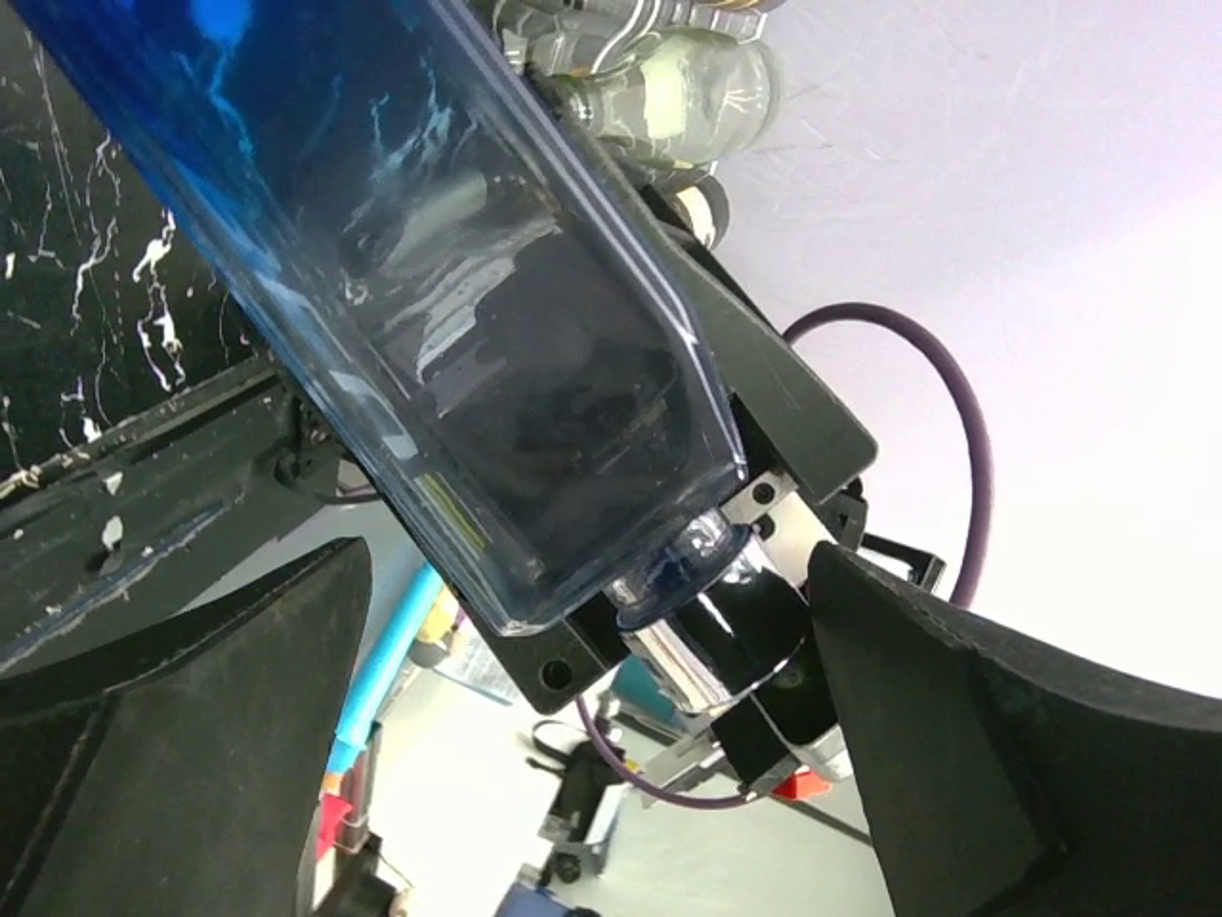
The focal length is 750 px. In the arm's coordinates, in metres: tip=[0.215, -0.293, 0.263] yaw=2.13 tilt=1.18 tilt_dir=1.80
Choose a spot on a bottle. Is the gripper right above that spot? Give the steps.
Bottle: pixel (694, 96)
Where the gripper would land: (587, 555)
Gap right in the picture ≈ 0.356 m
Gap up in the picture ≈ -0.204 m (as if seen from straight overhead; perspective puts the point's pixel above the landing spot)
Picture right, in the arm's axes = (cos(yaw), sin(yaw)) = (cos(2.13), sin(2.13)) = (-0.531, 0.848)
Picture up, in the arm's axes = (-sin(yaw), cos(yaw)) = (-0.848, -0.531)
Move = gap right · picture right + gap up · picture up = 0.356 · (-0.531, 0.848) + (-0.204) · (-0.848, -0.531) = (-0.016, 0.410) m
New position = tip + move = (0.215, -0.293) + (-0.016, 0.410) = (0.199, 0.117) m
Length of the move = √((-0.016)² + 0.410²) = 0.410 m
Lined up (within 0.02 m)? 0.410 ≥ 0.02, so no
